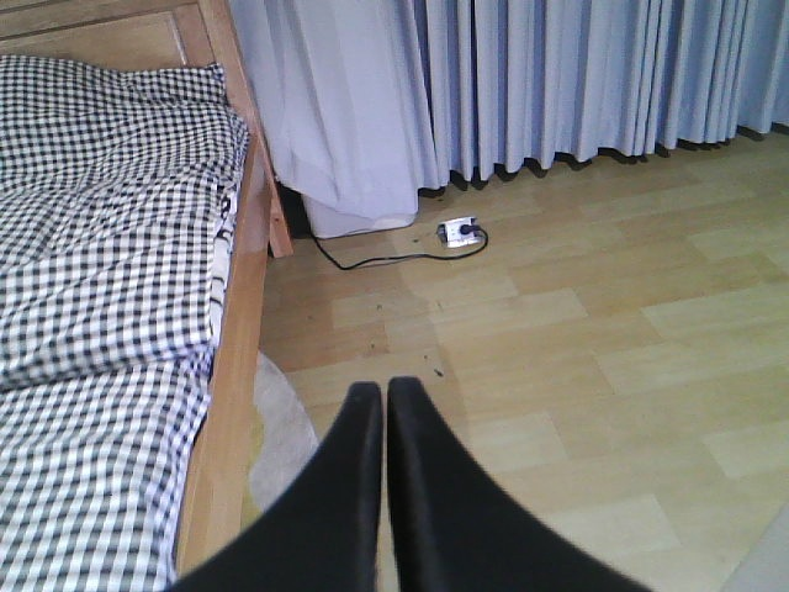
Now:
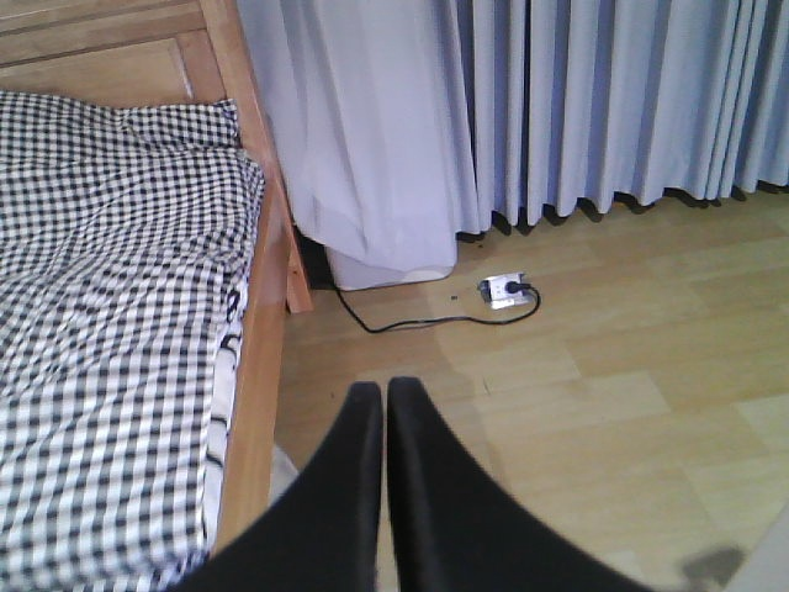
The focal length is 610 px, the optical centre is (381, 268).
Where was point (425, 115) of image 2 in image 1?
[386, 79]
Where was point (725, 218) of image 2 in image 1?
[650, 172]
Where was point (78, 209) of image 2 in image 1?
[94, 149]
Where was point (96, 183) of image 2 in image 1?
[109, 128]
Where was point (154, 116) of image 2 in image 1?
[154, 77]
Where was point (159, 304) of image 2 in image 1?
[169, 199]
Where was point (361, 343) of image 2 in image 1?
[335, 278]
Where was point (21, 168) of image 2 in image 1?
[46, 116]
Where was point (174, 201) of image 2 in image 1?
[174, 142]
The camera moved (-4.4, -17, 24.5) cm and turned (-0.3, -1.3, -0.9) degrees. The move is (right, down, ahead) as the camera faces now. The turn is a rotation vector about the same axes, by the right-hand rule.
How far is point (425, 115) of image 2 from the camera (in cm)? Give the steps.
Match in image 1: (386, 79)
Lens distortion: small
Without the rotation = (386, 79) rotated by (0.3, 1.3, 0.9) degrees = (403, 76)
Parallax in y = 76 - 115 = -39 px
Pixels from centre = 76 - 268 = -192 px
Depth = (focal length * move down - pixels from centre * move ahead) / parallax = (610 * (-17) - (-192) * 24.5) / (-39) = (-10370 - (-4704)) / (-39) = -5666 / (-39) = 145.3 cm
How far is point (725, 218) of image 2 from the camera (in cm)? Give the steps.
Match in image 1: (650, 172)
Lens distortion: small
Without the rotation = (650, 172) rotated by (0.3, 1.3, 0.9) degrees = (668, 172)
Parallax in x = 668 - 725 = -57 px
Pixels from centre = 668 - 381 = 287 px
Depth = (focal length * move right - pixels from centre * move ahead) / parallax = (610 * (-4.4) - 287 * 24.5) / (-57) = (-2684 - 7031.5) / (-57) = -9715.5 / (-57) = 170.4 cm
